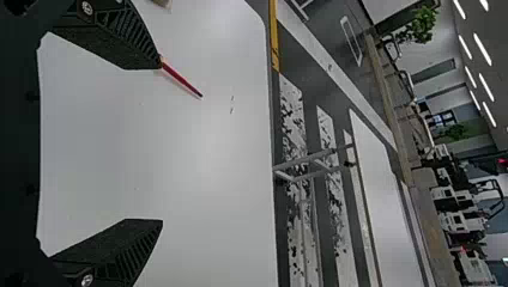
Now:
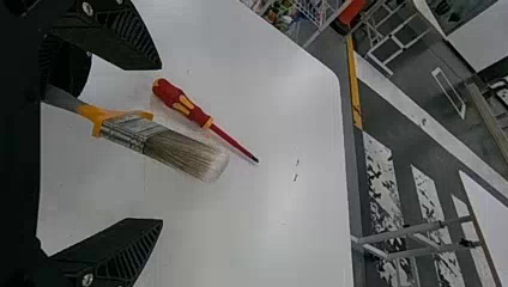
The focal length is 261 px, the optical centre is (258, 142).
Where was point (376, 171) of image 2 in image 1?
[289, 110]
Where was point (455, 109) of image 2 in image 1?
[354, 57]
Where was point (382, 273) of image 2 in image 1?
[289, 192]
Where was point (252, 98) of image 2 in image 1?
[192, 39]
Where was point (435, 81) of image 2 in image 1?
[342, 30]
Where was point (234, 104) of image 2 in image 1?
[177, 44]
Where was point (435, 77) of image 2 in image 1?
[342, 25]
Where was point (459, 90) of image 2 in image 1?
[359, 40]
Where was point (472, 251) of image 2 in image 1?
[351, 170]
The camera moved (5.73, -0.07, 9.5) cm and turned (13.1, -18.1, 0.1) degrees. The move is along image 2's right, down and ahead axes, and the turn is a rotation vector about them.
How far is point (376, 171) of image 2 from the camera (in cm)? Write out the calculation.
Match in image 1: (289, 110)
Lens distortion: small
Without the rotation = (289, 110) rotated by (-13.1, 18.1, -0.1) degrees = (379, 170)
Disparity in x = 379 - 376 = 3 px, too small to triangulate
Depth ≈ 214.0 cm
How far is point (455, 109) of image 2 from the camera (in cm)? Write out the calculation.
Match in image 1: (354, 57)
Lens distortion: small
Without the rotation = (354, 57) rotated by (-13.1, 18.1, -0.1) degrees = (455, 110)
Disparity in y = 110 - 109 = 1 px, too small to triangulate
Depth ≈ 481.6 cm
